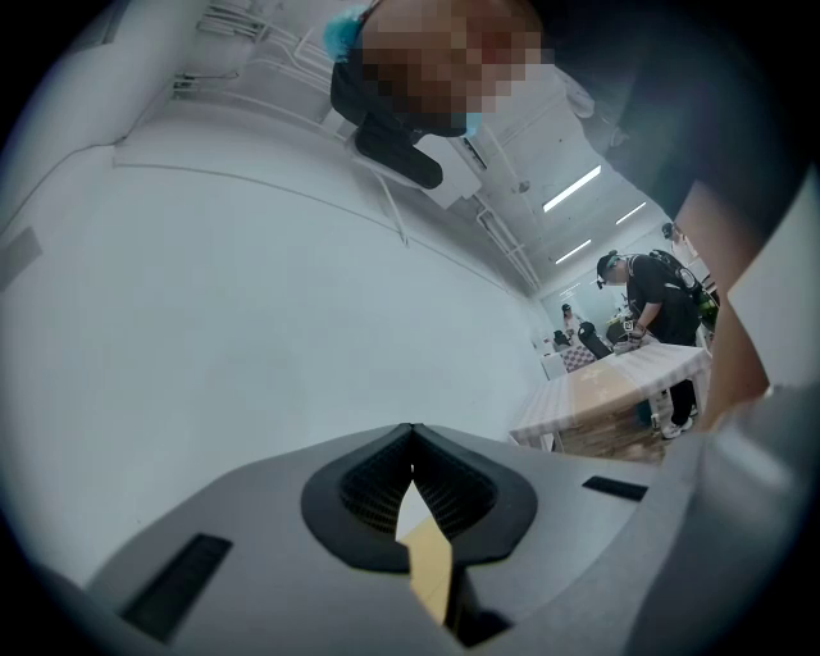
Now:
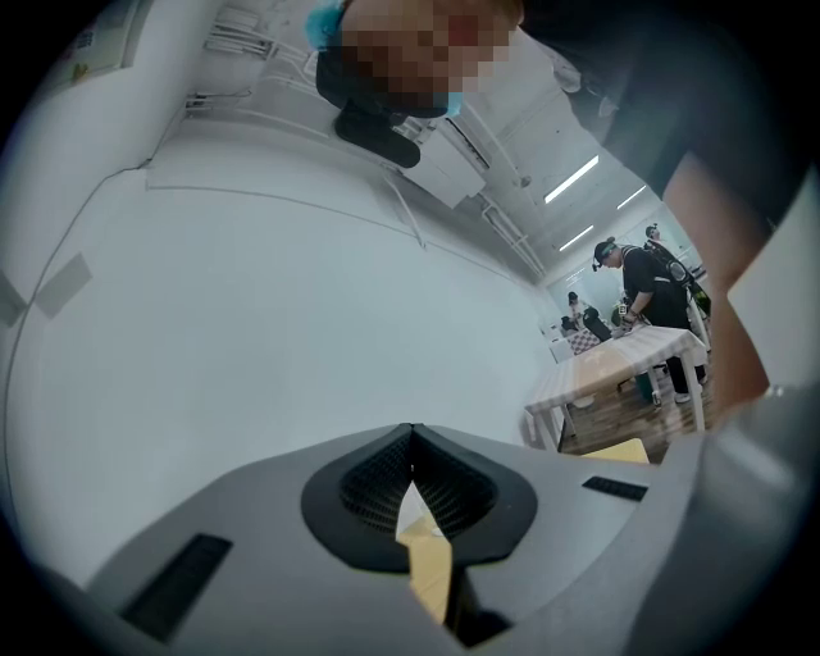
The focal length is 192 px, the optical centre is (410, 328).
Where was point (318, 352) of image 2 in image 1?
[235, 353]
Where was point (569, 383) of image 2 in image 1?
[563, 406]
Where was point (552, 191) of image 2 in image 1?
[551, 199]
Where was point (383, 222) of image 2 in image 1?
[361, 212]
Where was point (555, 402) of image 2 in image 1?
[546, 429]
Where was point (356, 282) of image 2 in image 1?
[308, 272]
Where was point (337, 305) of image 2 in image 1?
[274, 297]
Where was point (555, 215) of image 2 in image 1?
[553, 227]
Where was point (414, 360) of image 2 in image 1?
[368, 372]
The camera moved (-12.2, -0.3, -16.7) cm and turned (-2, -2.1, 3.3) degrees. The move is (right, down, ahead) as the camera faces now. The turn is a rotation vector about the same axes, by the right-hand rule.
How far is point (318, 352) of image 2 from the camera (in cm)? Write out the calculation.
In image 1: (235, 353)
Lens distortion: too large to triangulate
Depth by eye ≈ 55.2 cm
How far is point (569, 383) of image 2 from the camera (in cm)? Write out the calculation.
In image 1: (563, 406)
Lens distortion: too large to triangulate
Depth by eye ≈ 97.6 cm
